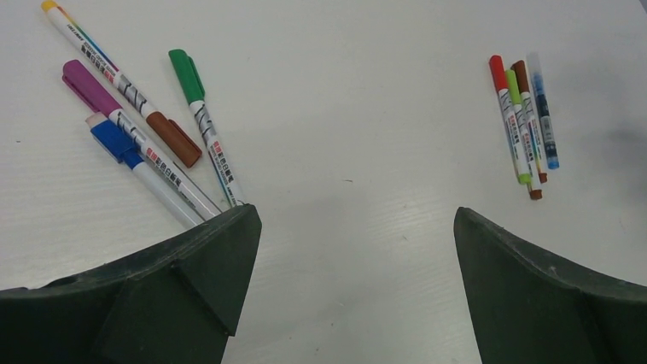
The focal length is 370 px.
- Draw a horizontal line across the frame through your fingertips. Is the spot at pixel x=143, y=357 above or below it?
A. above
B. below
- B. below
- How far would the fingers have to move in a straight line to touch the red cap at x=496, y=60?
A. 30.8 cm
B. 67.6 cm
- A. 30.8 cm
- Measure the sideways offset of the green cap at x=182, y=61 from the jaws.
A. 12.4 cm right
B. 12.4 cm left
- B. 12.4 cm left
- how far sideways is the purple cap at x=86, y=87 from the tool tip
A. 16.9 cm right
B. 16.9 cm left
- B. 16.9 cm left
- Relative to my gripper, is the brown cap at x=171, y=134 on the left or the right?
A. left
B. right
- A. left
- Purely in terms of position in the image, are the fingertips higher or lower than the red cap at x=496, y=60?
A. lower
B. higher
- A. lower
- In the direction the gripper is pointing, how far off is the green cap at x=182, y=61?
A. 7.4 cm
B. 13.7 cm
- B. 13.7 cm
